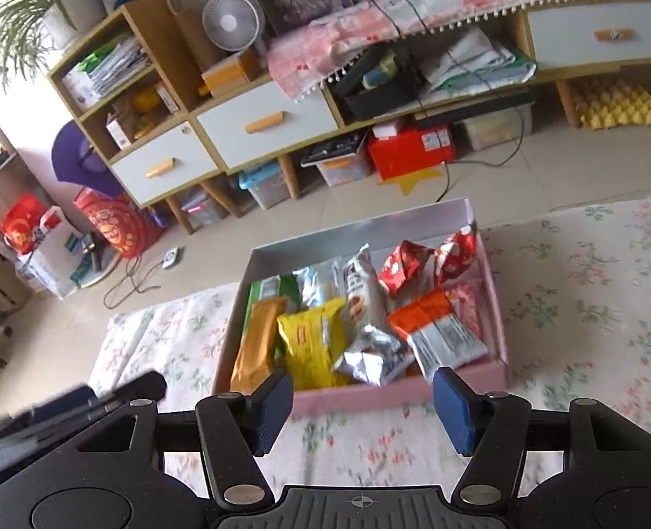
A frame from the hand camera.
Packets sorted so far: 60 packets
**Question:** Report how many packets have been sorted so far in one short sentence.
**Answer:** So far, 60 packets have been sorted.

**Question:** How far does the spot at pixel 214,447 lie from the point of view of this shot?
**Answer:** 71 mm

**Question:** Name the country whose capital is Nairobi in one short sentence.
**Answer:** Nairobi is the capital of Kenya.

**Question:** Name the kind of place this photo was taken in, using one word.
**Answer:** Room

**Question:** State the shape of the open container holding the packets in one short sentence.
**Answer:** The container is rectangular.

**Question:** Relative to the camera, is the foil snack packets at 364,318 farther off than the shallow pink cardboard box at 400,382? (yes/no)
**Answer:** Yes

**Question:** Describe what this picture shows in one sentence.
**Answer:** A black gripper with blue pads reaches toward an open container of colorful shiny packets, with a low wooden cabinet and assorted household items behind it.

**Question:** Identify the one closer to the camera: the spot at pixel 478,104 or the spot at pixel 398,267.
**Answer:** The spot at pixel 398,267

